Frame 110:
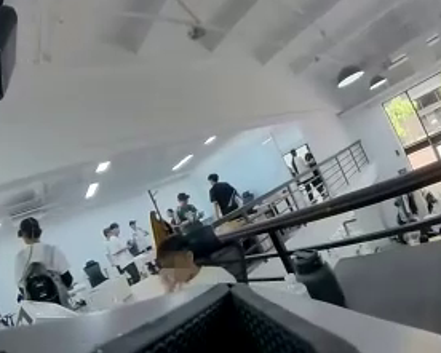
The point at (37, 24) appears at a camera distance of 180 cm.
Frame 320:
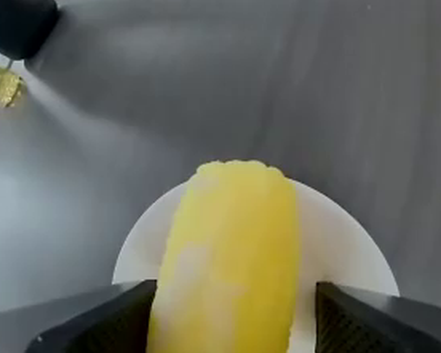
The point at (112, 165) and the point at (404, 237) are 20 cm apart.
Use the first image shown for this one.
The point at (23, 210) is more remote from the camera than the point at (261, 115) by 91 cm.
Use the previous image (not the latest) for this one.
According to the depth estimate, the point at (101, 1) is 208 cm from the camera.
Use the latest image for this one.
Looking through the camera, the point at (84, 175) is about 21 cm away.
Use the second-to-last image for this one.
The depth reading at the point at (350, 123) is 626 cm.
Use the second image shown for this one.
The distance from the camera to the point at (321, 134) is 13 cm.
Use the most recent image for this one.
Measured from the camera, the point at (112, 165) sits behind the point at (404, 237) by 9 cm.
